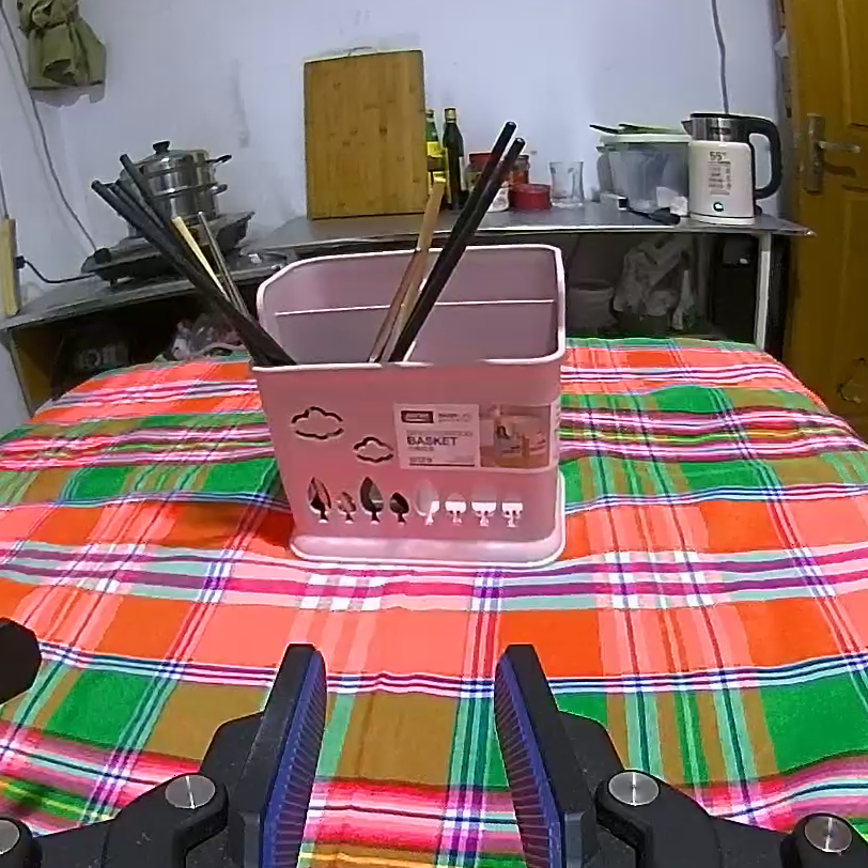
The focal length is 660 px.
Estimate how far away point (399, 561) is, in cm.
33.6
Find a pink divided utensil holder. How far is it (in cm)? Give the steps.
Pixel: (430, 455)
Edges: (263, 404), (559, 404)
Span in the image = 559 − 263 = 296 px
Actual span ≈ 13.8 cm
Depth = focal length × actual span / span in the image = 660 × 13.8 / 296 = 30.8 cm
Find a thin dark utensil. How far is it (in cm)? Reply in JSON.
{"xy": [465, 229], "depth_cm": 23.7}
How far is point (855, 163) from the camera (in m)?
1.095
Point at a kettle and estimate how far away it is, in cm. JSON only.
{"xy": [727, 190], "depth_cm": 110.7}
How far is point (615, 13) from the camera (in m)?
1.281
